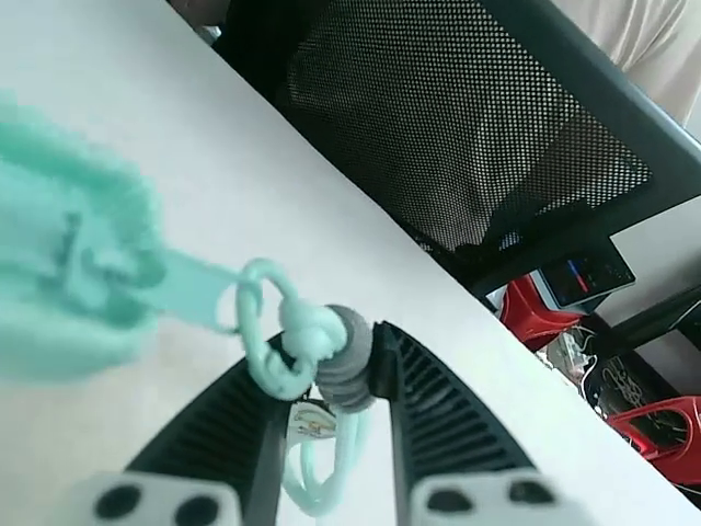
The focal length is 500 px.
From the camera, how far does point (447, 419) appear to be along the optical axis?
96 millimetres

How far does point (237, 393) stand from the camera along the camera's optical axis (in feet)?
0.343

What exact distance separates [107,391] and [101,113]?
15.2cm

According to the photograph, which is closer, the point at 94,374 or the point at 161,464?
the point at 161,464

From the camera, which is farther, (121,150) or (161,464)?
(121,150)

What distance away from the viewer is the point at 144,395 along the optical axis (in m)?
0.207

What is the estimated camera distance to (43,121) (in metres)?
0.246

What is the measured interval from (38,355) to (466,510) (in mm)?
181

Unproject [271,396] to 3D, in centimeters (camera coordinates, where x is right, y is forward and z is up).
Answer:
(-1.6, 10.5, -3.0)

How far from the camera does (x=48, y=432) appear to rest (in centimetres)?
18.2

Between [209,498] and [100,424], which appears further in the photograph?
[100,424]

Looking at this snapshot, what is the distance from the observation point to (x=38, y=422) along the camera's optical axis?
182 millimetres

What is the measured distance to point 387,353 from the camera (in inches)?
4.72

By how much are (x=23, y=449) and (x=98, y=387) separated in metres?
0.033

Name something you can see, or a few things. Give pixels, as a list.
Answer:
- slider (88,269)
- zip cord (306,329)

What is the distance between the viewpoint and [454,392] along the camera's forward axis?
0.346 feet

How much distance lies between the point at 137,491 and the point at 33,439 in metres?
0.130

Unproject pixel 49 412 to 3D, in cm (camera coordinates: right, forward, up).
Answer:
(-11.0, 18.5, -5.8)
